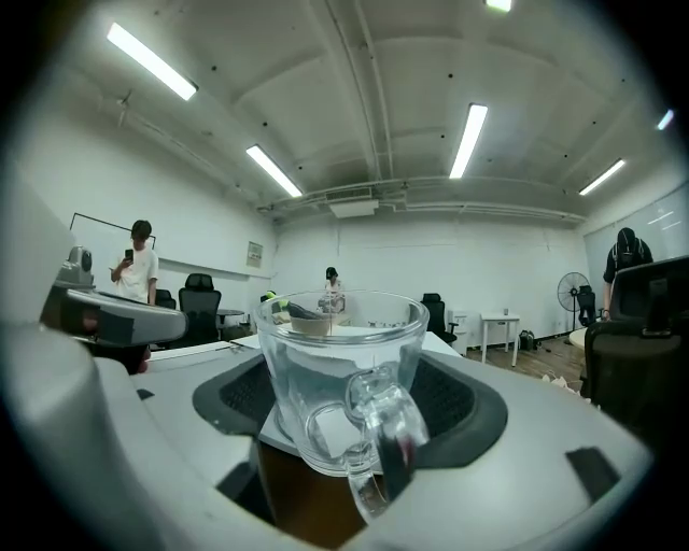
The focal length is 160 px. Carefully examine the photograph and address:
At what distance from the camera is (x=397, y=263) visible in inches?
130.23

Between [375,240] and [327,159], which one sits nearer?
[327,159]

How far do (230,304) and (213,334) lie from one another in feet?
5.42

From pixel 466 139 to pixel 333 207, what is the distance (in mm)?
2538

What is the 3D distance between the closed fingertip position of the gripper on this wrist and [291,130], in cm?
302.3

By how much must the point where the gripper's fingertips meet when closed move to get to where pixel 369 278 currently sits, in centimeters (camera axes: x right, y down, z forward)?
(53.8, 7.0, 334.1)

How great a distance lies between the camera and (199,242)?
232.6 centimetres

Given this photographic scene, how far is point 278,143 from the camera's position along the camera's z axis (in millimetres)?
2159

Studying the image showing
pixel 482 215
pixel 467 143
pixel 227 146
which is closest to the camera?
pixel 467 143

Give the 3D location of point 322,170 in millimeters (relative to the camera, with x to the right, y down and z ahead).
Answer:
(-448, -2031, 2920)

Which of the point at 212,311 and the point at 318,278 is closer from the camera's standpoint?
the point at 212,311

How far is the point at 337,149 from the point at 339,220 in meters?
1.69

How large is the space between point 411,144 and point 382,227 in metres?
1.76

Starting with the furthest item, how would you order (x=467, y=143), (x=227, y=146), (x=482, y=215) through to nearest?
1. (x=482, y=215)
2. (x=227, y=146)
3. (x=467, y=143)

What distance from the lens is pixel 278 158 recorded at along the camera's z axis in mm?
2480

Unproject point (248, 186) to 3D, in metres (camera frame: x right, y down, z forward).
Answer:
(-1.911, -1.696, 2.724)

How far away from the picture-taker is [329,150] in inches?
95.20

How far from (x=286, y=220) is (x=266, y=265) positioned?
4.619 feet

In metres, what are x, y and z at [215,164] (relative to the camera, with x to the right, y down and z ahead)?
(-2.154, -1.811, 1.988)

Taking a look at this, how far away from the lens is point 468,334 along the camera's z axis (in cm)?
265.8

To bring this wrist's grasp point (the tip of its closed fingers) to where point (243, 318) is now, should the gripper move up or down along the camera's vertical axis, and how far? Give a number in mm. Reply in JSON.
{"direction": "down", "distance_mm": 984}

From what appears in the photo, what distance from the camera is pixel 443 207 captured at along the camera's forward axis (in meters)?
2.73

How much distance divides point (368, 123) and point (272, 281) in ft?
13.33

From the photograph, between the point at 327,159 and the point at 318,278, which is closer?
the point at 327,159

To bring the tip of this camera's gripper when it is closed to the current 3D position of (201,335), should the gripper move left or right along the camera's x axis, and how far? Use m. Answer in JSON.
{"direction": "left", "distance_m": 1.710}

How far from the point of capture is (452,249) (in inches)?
117.73

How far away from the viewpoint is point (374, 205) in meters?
3.07
